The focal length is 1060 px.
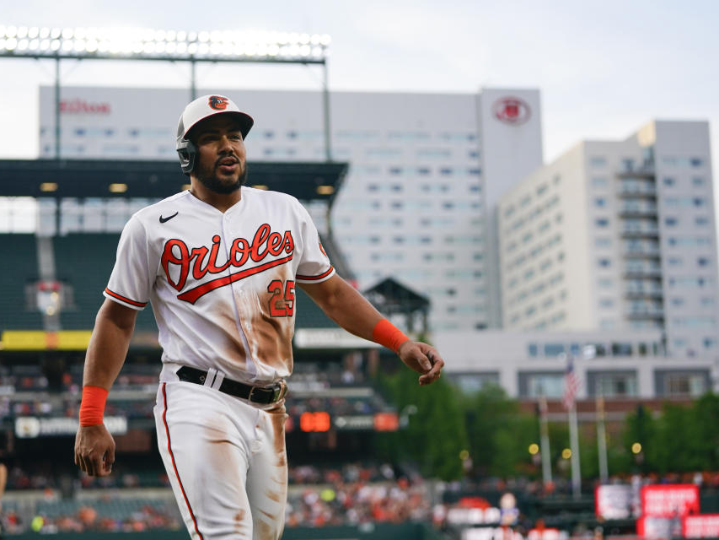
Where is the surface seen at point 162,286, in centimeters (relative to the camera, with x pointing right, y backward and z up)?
(-87, -470, -7)

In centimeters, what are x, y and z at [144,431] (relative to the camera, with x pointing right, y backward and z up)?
(-887, -4377, -666)

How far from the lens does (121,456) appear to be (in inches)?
1776

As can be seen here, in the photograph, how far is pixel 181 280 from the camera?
460cm

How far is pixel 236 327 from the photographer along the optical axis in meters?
4.58

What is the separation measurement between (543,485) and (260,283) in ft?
146

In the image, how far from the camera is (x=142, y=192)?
169 ft

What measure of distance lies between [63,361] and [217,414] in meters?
43.5

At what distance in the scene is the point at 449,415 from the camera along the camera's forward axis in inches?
2115

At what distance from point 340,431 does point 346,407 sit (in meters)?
1.67

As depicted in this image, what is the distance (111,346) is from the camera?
15.0ft

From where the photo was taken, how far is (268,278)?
469 cm

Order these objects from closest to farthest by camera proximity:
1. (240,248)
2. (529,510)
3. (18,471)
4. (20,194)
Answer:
(240,248) < (529,510) < (18,471) < (20,194)

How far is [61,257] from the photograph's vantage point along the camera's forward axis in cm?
5061

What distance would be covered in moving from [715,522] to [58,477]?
82.3 feet

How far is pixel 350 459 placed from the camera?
46.8 m

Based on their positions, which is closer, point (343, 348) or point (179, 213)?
point (179, 213)

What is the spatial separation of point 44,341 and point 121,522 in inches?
493

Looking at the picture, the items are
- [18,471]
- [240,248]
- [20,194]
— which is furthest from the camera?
[20,194]

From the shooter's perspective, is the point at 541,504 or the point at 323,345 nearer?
the point at 541,504

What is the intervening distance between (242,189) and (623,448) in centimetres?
7818

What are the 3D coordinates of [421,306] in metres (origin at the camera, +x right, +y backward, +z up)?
(3.62, -61.74, -2.13)
